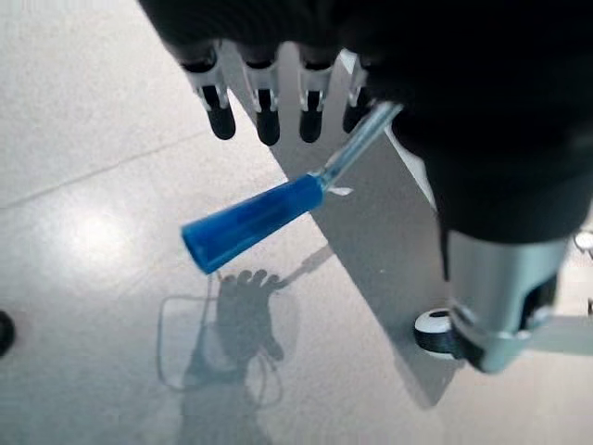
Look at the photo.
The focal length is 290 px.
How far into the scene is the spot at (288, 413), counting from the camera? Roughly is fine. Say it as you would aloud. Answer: forty-one centimetres
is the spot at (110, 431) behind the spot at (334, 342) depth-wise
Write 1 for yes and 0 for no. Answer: 0
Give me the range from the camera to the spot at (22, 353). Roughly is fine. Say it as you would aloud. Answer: thirty-two centimetres
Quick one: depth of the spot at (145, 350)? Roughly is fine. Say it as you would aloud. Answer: thirty-six centimetres
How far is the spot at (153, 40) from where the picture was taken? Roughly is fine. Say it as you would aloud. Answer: forty-eight centimetres
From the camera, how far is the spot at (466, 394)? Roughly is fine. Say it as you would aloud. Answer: fifty-four centimetres
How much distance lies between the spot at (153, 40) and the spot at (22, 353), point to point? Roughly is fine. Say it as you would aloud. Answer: forty-nine centimetres
